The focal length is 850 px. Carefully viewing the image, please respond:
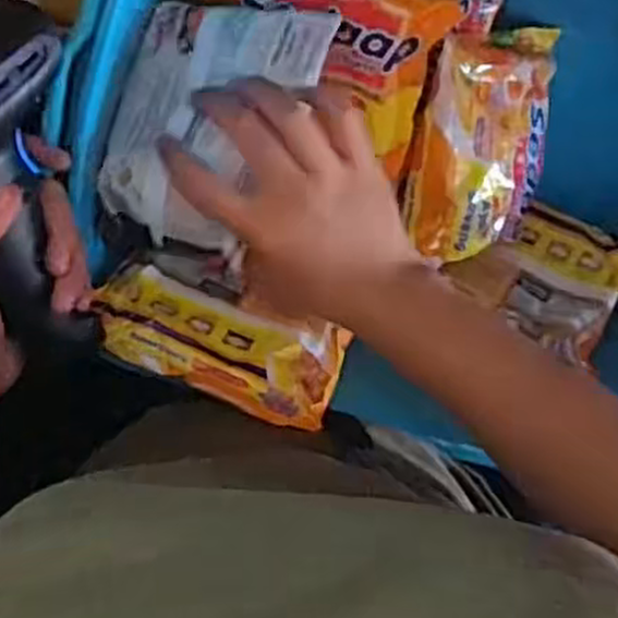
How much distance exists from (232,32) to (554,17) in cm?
32.1

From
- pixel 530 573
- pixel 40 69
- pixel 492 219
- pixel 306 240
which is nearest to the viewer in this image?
pixel 530 573

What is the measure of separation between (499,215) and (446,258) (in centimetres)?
4.3

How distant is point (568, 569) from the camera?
28.4cm

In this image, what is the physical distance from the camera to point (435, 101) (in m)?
0.51

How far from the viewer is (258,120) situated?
410 mm

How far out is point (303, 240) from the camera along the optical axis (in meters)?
0.42

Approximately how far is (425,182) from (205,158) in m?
0.16

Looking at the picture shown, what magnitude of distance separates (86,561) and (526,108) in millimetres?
411

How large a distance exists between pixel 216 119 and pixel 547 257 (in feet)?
0.92

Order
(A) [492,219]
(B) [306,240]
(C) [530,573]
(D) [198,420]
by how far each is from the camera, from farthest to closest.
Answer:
(A) [492,219], (D) [198,420], (B) [306,240], (C) [530,573]

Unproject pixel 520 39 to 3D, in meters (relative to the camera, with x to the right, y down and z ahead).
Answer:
(0.130, -0.167, 0.552)

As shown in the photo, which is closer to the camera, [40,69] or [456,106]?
[40,69]

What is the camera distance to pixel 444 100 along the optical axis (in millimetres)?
509

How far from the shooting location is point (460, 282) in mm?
585

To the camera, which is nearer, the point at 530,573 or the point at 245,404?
the point at 530,573

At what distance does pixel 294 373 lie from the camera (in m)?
0.46

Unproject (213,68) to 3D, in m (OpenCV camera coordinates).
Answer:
(-0.051, -0.125, 0.444)

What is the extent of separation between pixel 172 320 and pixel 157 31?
15.9cm

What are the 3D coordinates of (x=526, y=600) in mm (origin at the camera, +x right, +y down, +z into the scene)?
(65, 88, 259)

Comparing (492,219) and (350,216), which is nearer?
(350,216)

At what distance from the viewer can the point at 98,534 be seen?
0.26 metres

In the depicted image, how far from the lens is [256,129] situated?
1.349 ft
